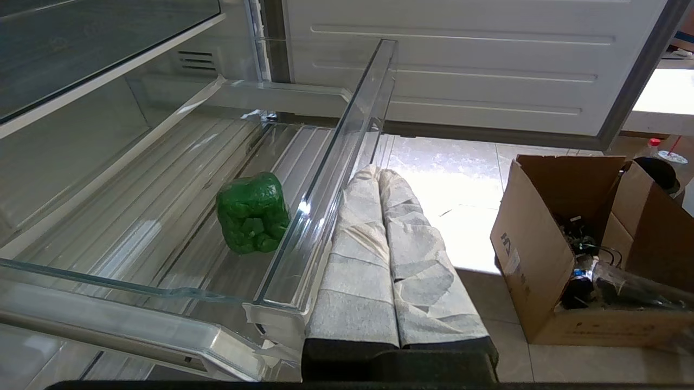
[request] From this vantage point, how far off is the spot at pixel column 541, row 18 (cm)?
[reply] Depth: 45.1 cm.
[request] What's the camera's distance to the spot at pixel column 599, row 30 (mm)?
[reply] Maybe 447 mm.
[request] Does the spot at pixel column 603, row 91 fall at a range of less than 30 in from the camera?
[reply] Yes.
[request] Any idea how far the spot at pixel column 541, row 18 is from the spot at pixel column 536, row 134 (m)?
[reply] It comes to 0.169 m.
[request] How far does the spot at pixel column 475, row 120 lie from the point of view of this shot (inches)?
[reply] It's about 21.6 in away.
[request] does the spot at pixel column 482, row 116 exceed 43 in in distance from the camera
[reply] No.
